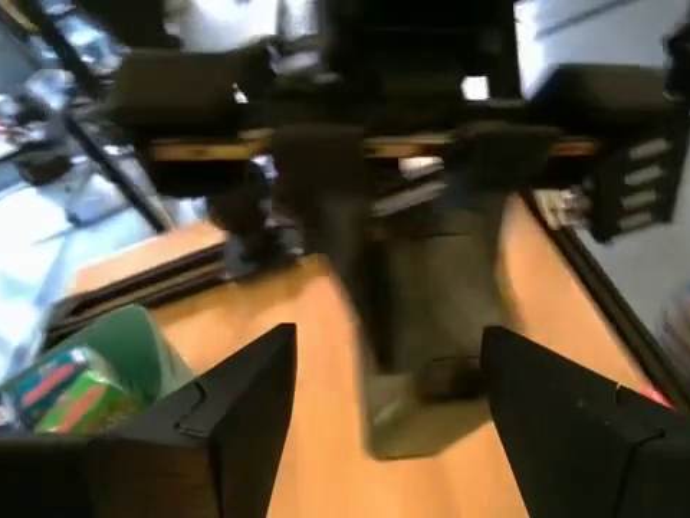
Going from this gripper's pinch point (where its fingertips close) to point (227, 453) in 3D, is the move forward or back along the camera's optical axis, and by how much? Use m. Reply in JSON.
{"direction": "back", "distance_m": 0.047}

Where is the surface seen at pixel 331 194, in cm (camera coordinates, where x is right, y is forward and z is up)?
(-0.4, 14.7, 2.0)

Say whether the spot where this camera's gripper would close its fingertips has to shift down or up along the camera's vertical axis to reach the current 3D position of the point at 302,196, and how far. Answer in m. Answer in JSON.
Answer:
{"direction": "up", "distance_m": 0.040}

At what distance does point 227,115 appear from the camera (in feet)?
0.46

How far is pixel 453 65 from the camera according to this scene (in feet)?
0.52

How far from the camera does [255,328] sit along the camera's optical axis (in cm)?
60.7

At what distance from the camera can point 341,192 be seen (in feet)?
0.48

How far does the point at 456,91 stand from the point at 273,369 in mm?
119

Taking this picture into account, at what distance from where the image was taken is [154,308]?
2.311ft

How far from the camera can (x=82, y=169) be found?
3045 mm

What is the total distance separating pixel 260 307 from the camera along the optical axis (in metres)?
0.63

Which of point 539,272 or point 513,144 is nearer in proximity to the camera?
point 513,144

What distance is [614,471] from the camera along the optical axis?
0.198 feet

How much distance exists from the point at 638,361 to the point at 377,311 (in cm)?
38.5

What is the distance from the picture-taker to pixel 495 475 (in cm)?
39.8

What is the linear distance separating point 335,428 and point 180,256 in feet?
1.33

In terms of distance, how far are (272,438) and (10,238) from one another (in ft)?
11.88

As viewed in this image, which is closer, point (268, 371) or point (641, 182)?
point (268, 371)

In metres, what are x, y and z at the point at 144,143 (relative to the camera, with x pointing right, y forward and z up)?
(-0.064, 0.148, 0.037)

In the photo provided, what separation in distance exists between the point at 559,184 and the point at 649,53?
2.25 metres

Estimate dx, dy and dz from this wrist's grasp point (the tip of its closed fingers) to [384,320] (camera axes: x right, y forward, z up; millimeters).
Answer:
(2, 35, 1)

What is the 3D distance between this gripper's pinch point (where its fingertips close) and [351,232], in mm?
47

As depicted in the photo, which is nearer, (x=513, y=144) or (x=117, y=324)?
(x=513, y=144)

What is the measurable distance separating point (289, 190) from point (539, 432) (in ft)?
0.34

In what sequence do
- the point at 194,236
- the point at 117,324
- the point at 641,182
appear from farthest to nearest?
the point at 194,236, the point at 641,182, the point at 117,324

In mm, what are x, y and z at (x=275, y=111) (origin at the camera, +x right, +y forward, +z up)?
(-22, 149, 47)

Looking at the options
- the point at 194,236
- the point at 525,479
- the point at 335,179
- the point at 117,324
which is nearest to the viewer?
the point at 525,479
